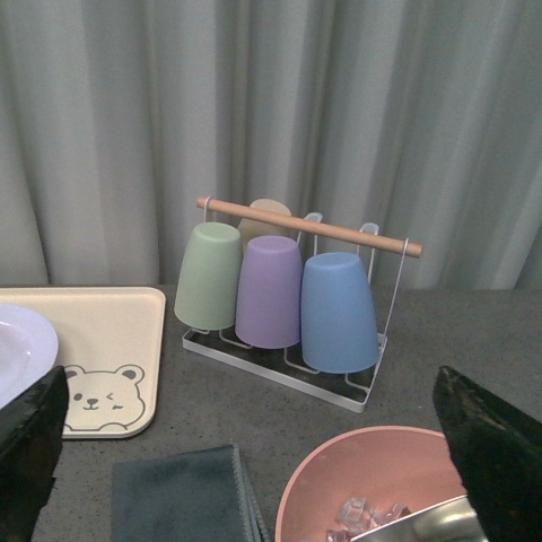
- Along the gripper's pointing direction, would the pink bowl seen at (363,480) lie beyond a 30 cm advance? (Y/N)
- N
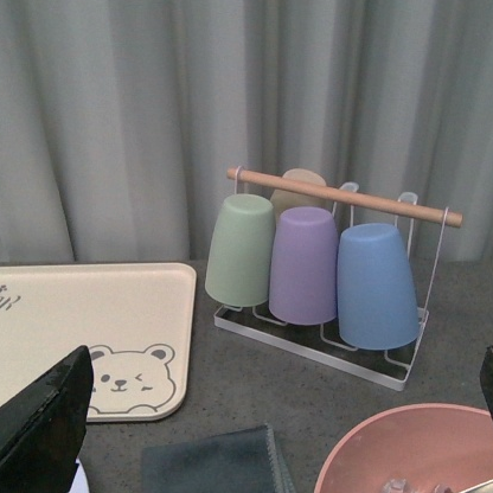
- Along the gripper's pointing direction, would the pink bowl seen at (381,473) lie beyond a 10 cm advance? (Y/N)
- Y
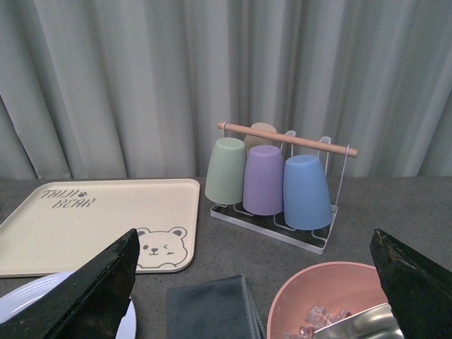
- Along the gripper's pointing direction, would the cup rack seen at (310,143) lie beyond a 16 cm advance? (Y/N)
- Y
